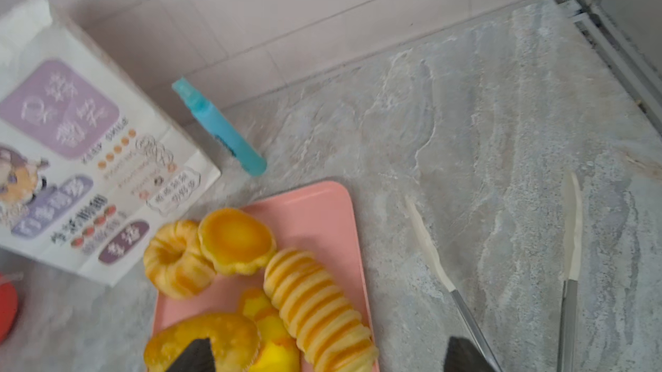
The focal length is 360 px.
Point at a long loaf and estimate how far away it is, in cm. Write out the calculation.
Location: (322, 319)
Endpoints: (292, 335), (348, 299)
Size in pixels = sqrt((348 - 292)**2 + (335 - 299)**2) = 67 px
Physical size ~ 6.2 cm
Depth = focal length * physical size / size in pixels = 360 * 6.2 / 67 = 33.3 cm
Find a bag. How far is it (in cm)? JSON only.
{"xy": [26, 150], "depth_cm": 35.7}
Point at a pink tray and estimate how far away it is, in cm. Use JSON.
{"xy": [308, 216], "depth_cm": 45.0}
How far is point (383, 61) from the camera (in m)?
0.542
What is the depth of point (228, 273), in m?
0.408
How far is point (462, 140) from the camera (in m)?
0.435
